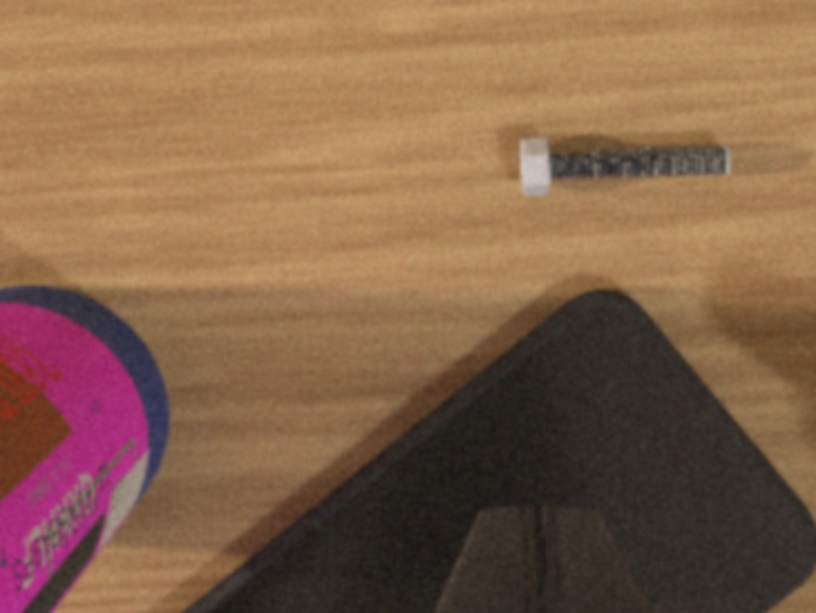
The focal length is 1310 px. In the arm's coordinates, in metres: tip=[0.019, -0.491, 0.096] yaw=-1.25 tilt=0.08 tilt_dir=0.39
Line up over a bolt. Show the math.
Bolt: at (615, 164)
Where the gripper would land: (530, 270)
Gap right in the picture ≈ 0.016 m
Gap up in the picture ≈ 0.022 m
Picture right, in the arm's axes = (cos(yaw), sin(yaw)) = (cos(-1.25), sin(-1.25)) = (0.315, -0.949)
Picture up, in the arm's axes = (-sin(yaw), cos(yaw)) = (0.949, 0.315)
Move = gap right * picture right + gap up * picture up = 0.016 * (0.315, -0.949) + 0.022 * (0.949, 0.315) = (0.026, -0.008) m
New position = tip + move = (0.019, -0.491) + (0.026, -0.008) = (0.045, -0.499) m
Length of the move = sqrt(0.026^2 + (-0.008)^2) = 0.027 m
Already lined up (within 0.02 m)? 0.027 >= 0.02, so no
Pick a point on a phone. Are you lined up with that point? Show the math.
Phone: at (408, 517)
Where the gripper would land: (530, 270)
Gap right in the picture ≈ -0.024 m
Gap up in the picture ≈ -0.046 m
Picture right, in the arm's axes = (cos(yaw), sin(yaw)) = (cos(-1.25), sin(-1.25)) = (0.315, -0.949)
Picture up, in the arm's axes = (-sin(yaw), cos(yaw)) = (0.949, 0.315)
Move = gap right * picture right + gap up * picture up = -0.024 * (0.315, -0.949) + (-0.046) * (0.949, 0.315) = (-0.051, 0.008) m
New position = tip + move = (0.019, -0.491) + (-0.051, 0.008) = (-0.032, -0.483) m
Length of the move = sqrt((-0.051)^2 + 0.008^2) = 0.052 m
Lined up (within 0.02 m)? 0.052 >= 0.02, so no
